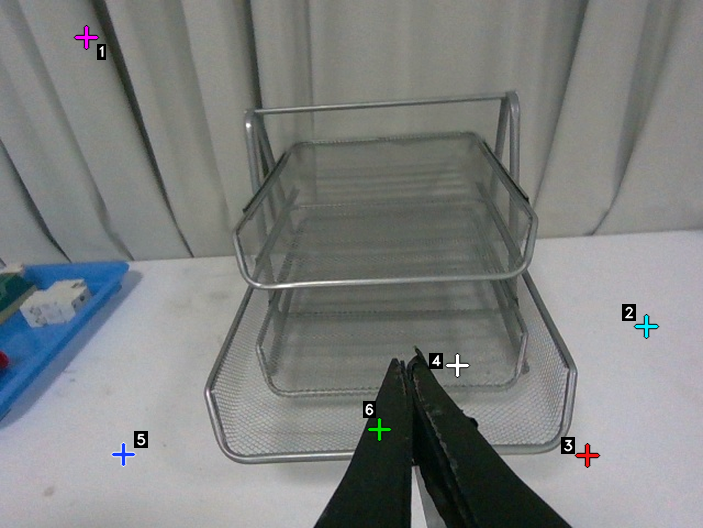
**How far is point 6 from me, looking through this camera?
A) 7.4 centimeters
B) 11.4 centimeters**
A)

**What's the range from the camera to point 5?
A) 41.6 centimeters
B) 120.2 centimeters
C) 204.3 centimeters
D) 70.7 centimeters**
A)

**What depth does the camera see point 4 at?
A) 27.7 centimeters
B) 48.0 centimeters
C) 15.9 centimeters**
B)

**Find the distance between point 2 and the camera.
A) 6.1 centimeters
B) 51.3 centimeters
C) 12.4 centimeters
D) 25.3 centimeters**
B)

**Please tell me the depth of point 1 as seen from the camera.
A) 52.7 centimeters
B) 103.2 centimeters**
A)

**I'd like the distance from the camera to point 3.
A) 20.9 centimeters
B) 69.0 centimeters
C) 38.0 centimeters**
C)

